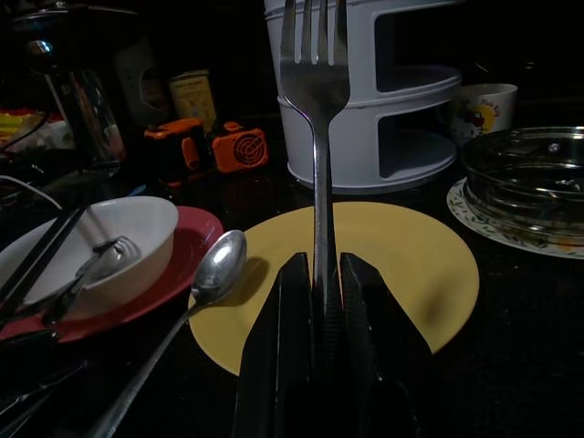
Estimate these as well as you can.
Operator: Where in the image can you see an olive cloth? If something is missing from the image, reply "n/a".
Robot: n/a
